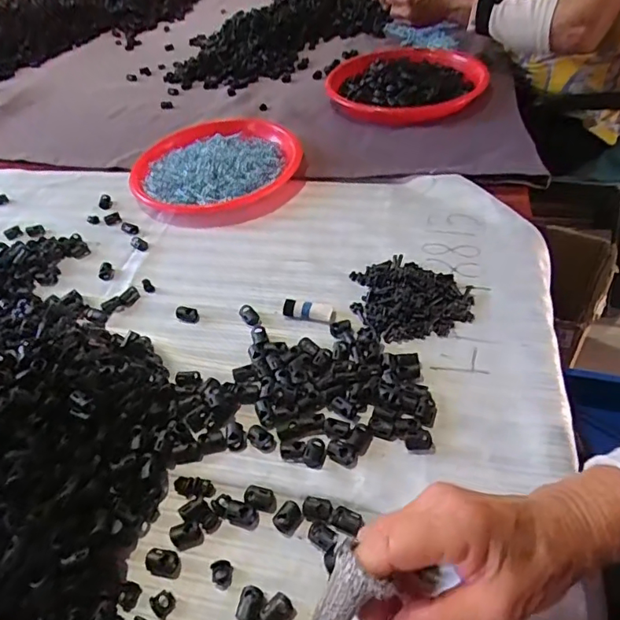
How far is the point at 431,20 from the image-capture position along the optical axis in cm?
70.1

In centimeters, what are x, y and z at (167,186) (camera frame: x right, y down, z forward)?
(-18.1, -15.7, 63.3)

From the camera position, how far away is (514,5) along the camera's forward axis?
1.895ft

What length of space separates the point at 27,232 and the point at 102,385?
0.323 metres

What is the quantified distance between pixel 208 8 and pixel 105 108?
1.439 ft

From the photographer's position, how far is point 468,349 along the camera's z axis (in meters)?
0.428

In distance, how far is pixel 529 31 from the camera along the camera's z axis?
2.051 ft

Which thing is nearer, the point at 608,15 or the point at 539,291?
the point at 539,291

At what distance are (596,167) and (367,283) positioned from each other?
46.9 cm

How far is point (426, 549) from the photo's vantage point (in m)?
0.233

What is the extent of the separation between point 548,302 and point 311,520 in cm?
28.5

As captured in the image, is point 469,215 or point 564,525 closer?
point 564,525

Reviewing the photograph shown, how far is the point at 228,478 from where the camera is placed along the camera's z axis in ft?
1.214

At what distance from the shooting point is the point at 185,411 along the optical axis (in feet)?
1.331

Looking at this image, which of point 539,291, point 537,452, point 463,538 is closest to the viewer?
point 463,538

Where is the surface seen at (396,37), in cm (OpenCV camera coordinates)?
(14.4, -45.1, 82.0)

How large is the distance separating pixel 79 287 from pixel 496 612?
483 mm

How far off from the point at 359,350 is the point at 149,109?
62.9 centimetres

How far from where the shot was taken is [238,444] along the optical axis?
0.382 meters

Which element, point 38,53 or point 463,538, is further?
point 38,53

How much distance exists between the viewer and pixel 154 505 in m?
0.359

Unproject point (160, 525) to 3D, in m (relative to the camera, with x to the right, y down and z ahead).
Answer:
(-0.107, 0.154, 0.354)

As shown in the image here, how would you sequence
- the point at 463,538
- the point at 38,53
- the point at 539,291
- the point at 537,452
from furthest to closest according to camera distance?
the point at 38,53 > the point at 539,291 > the point at 537,452 > the point at 463,538
